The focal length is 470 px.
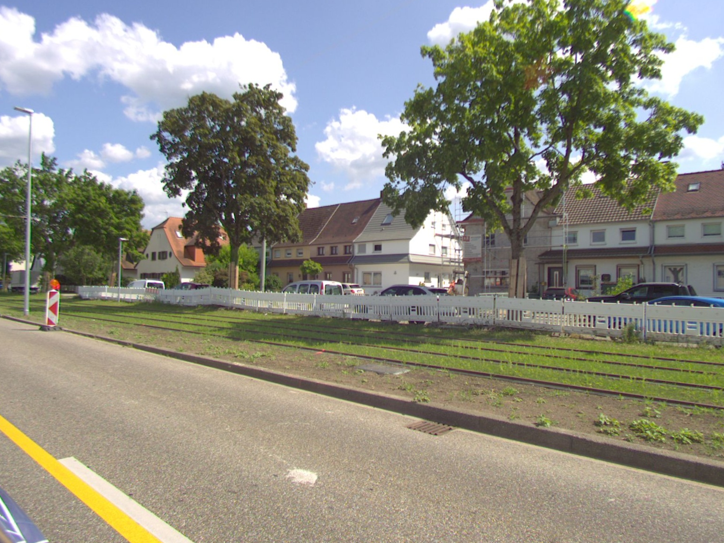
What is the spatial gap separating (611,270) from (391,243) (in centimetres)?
1807

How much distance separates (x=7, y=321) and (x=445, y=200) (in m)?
18.5

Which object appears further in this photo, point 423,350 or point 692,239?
point 692,239

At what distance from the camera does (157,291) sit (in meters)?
31.2

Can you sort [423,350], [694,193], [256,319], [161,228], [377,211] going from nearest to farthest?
1. [423,350]
2. [256,319]
3. [694,193]
4. [377,211]
5. [161,228]

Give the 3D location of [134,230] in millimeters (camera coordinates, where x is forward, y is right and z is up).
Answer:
(38087, -18254, 3145)

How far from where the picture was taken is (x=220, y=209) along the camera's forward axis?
1030 inches

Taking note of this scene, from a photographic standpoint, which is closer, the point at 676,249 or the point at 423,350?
the point at 423,350

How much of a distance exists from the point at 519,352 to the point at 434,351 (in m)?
2.04

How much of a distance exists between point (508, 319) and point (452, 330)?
2.19 meters

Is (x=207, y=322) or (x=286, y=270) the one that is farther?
(x=286, y=270)

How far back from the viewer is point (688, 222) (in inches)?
1067

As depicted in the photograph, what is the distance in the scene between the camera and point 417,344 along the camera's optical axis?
12.3 meters

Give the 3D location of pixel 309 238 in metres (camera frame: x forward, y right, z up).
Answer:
(50.98, -5.63, 3.50)

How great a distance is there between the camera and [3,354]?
975 cm

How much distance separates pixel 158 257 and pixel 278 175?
127 feet

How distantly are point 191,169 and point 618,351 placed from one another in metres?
23.8

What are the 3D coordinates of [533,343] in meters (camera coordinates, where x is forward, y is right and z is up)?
(12.77, 4.72, -1.91)

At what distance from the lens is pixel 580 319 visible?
13.6 m

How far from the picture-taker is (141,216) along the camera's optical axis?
131ft

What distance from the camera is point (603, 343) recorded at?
1270cm

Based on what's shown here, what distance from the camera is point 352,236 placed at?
46.5 m

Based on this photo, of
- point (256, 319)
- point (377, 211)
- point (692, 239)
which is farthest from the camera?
point (377, 211)
